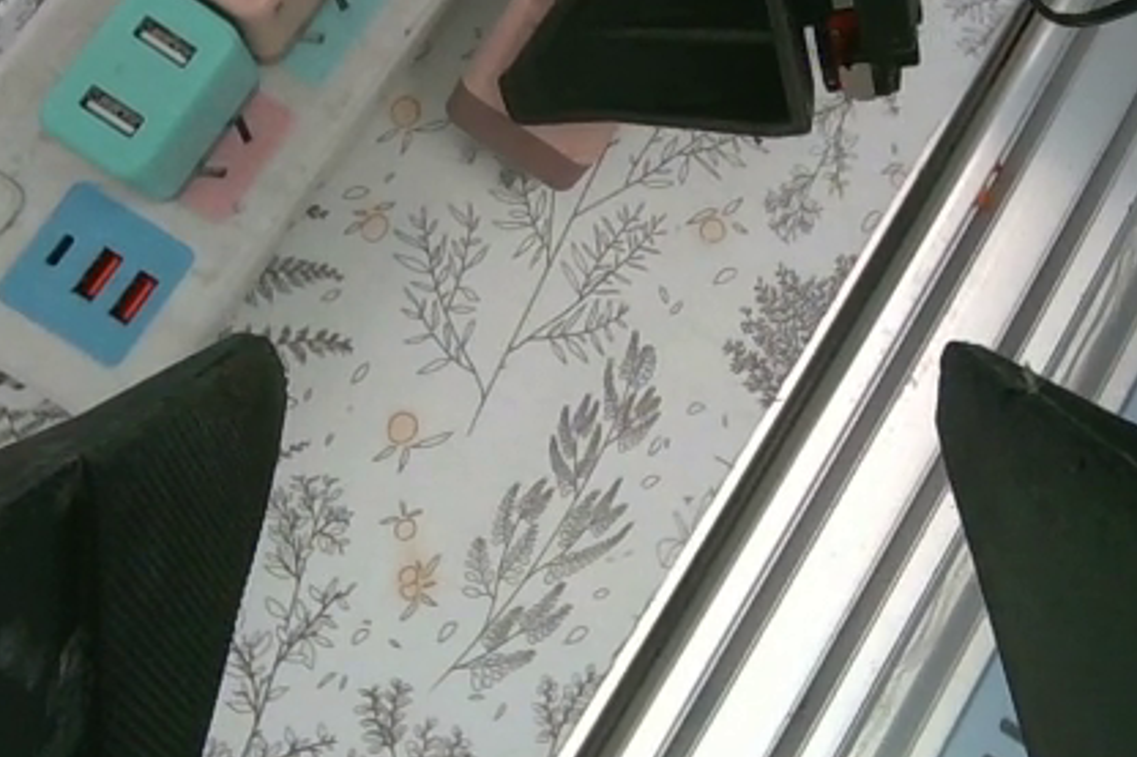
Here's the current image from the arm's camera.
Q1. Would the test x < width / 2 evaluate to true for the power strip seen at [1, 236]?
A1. yes

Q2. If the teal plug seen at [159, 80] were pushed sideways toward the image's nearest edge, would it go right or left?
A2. left

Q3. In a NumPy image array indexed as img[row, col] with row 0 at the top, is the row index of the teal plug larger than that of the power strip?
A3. no

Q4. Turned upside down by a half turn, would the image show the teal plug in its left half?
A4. no

